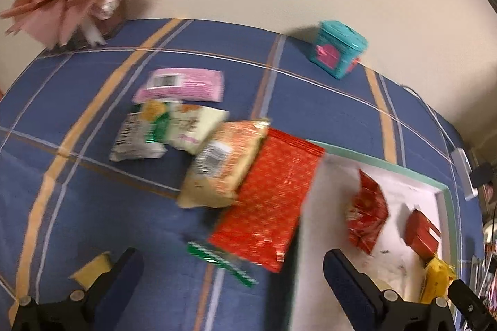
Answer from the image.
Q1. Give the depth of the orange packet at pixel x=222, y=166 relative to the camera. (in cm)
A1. About 17.9 cm.

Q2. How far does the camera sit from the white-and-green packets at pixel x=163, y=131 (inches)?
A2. About 8.0 in.

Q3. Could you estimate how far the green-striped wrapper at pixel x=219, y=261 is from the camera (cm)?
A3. About 17.9 cm.

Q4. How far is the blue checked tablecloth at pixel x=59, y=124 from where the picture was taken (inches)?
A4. About 9.0 in.

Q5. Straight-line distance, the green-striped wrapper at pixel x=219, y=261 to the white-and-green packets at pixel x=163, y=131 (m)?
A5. About 0.136 m.

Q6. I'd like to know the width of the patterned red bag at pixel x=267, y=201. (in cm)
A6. About 5.5 cm.

